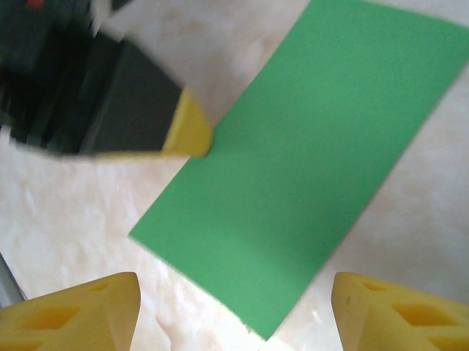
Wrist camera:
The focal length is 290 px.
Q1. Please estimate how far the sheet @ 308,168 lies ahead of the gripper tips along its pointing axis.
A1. approx. 8.6 centimeters

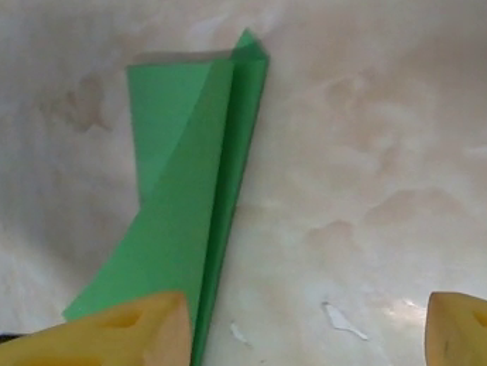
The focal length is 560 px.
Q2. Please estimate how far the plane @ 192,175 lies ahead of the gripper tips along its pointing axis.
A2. approx. 8.5 centimeters

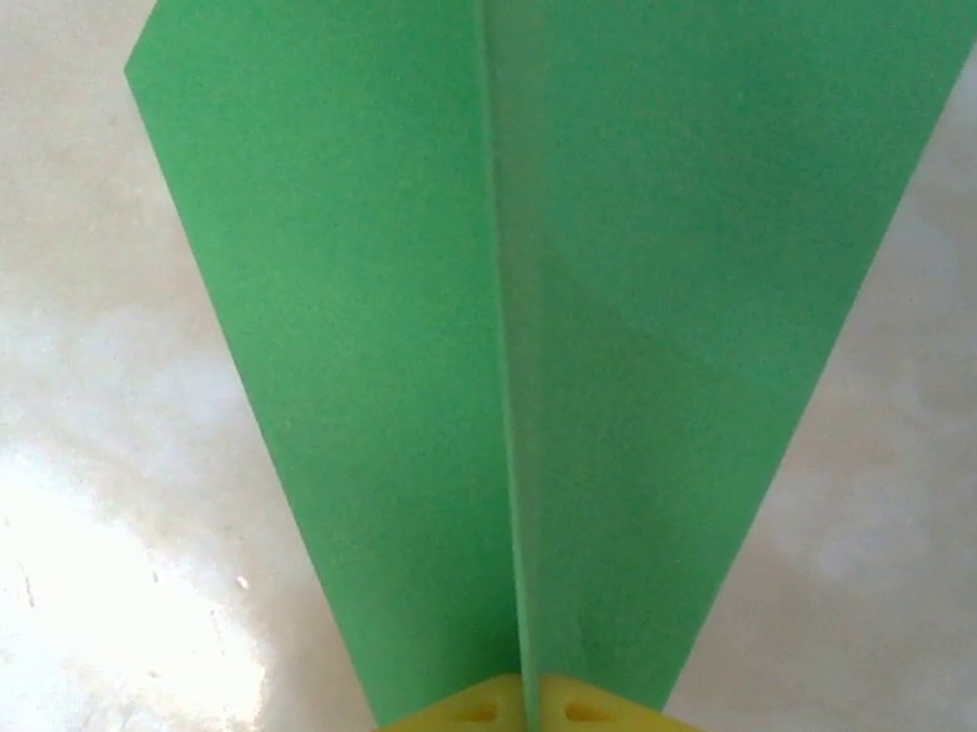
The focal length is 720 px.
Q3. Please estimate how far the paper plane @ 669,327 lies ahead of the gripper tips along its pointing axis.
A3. approx. 2.3 centimeters

